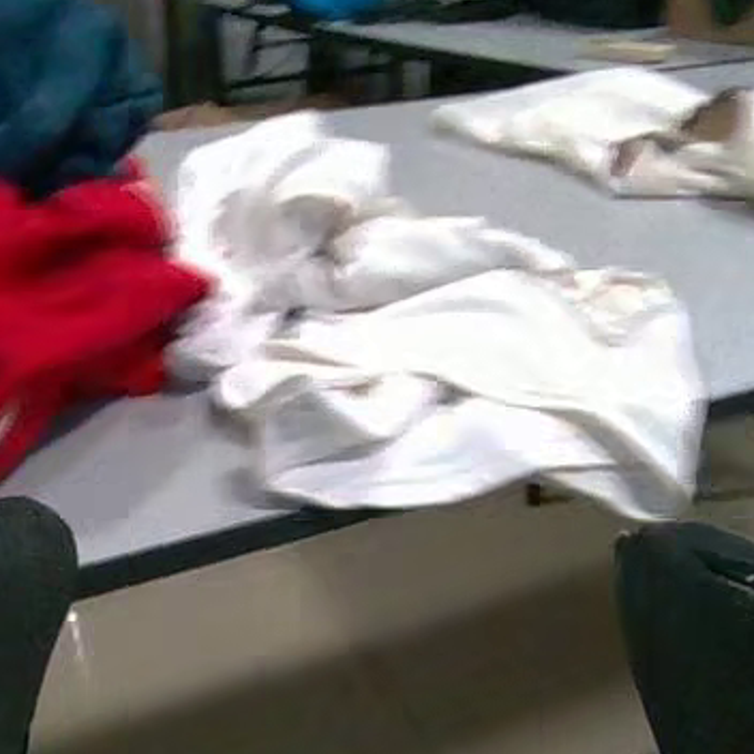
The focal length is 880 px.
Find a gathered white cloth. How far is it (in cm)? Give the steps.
Position in the image: (405, 356)
Opposite edges: (202, 306), (688, 323)
Size in pixels = √((688 − 202)² + (323 − 306)²) = 486 px
Actual size ≈ 24.5 cm
Distance = focal length × actual size ÷ size in pixels = 880 × 24.5 ÷ 486 = 44.4 cm
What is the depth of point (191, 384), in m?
0.415
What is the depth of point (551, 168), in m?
0.752
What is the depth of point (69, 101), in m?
0.505
